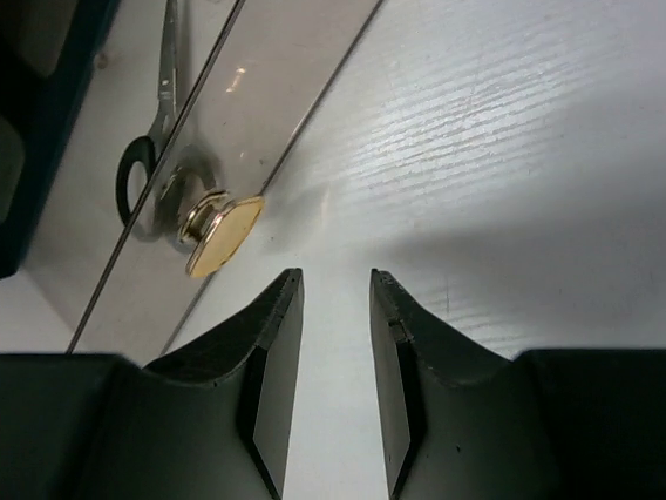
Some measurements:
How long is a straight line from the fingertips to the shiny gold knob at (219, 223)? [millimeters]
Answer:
45 millimetres
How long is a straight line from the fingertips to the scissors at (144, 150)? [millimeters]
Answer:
133 millimetres
